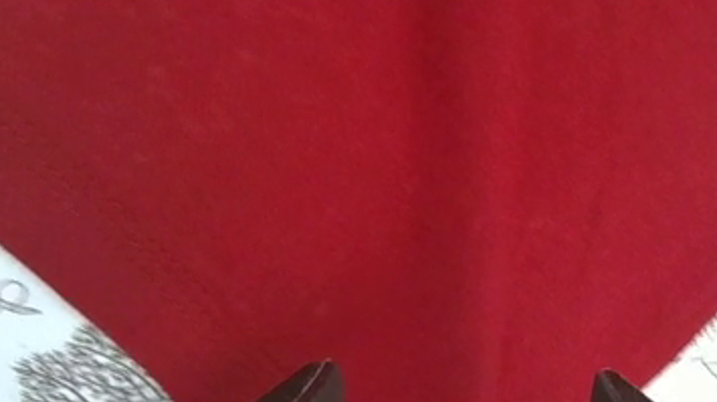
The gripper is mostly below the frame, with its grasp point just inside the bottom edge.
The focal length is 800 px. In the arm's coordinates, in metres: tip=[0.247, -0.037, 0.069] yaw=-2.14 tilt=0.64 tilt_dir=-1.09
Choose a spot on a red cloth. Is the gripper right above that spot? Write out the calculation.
Red cloth: pixel (449, 97)
Spot straight below the gripper: (387, 292)
Error right in the picture ≈ 0.016 m
Error up in the picture ≈ 0.047 m
Picture right, in the arm's axes = (cos(yaw), sin(yaw)) = (cos(-2.14), sin(-2.14)) = (-0.539, -0.842)
Picture up, in the arm's axes = (-sin(yaw), cos(yaw)) = (0.842, -0.539)
Move = error right × picture right + error up × picture up = 0.016 × (-0.539, -0.842) + 0.047 × (0.842, -0.539) = (0.031, -0.039) m
New position = tip + move = (0.247, -0.037) + (0.031, -0.039) = (0.278, -0.076) m
Distance to move = √(0.031² + (-0.039)²) = 0.050 m
Lined up (within 0.02 m)? 0.050 ≥ 0.02, so no
